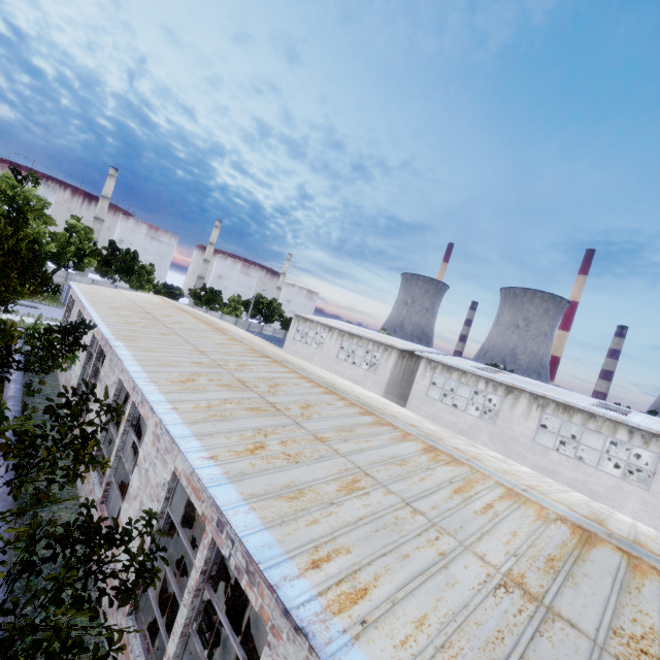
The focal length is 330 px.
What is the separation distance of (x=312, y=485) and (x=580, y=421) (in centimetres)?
2098

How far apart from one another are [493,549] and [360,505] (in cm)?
219

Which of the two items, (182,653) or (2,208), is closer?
(182,653)

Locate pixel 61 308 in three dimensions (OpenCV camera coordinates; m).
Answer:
(-31.49, -2.48, 38.69)

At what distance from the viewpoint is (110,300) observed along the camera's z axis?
67.4 ft

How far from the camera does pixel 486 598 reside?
4266 mm

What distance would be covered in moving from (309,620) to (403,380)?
96.3 ft

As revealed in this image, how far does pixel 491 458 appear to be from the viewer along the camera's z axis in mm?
11195

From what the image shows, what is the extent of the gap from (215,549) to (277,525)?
1.45 m

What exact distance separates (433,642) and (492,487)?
4.67 meters

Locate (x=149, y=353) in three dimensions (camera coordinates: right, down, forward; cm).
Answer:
(-628, 81, 1145)

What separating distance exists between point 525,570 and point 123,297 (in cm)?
2576

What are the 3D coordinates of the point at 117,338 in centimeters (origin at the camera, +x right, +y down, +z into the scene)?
(-796, 33, 1233)

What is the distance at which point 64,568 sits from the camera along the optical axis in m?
2.99

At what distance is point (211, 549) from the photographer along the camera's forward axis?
5277 millimetres

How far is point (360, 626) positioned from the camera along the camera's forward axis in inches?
138

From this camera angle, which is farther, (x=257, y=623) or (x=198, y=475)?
(x=257, y=623)

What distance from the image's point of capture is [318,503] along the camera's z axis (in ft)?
17.7

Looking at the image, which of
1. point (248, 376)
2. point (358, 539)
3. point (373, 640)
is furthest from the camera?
point (248, 376)

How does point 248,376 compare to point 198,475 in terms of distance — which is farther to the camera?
point 248,376

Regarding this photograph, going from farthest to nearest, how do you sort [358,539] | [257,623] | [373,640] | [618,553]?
1. [257,623]
2. [618,553]
3. [358,539]
4. [373,640]

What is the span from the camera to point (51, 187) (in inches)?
2603

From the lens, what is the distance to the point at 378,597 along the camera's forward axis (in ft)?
12.8
